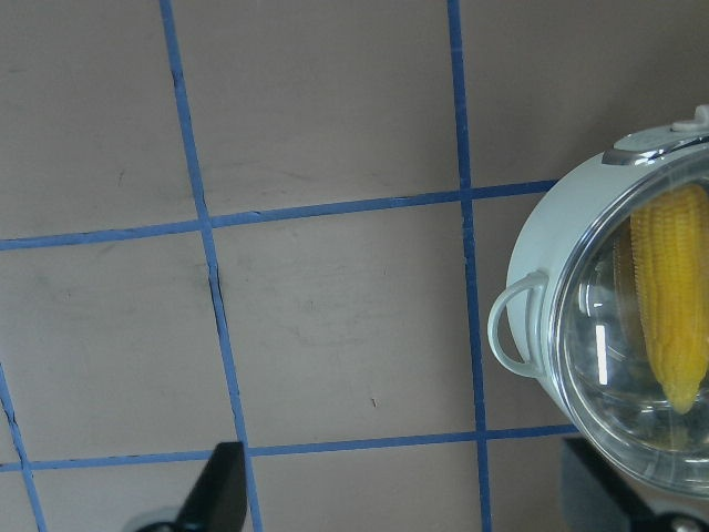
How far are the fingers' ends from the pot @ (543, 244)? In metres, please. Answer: 0.256
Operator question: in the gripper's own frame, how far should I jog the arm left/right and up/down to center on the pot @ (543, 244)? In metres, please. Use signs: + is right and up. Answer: [0.123, 0.052]
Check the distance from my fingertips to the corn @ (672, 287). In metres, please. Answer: 0.306
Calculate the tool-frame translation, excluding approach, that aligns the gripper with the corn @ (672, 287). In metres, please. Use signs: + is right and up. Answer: [0.217, 0.021]
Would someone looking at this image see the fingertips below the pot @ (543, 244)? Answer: yes
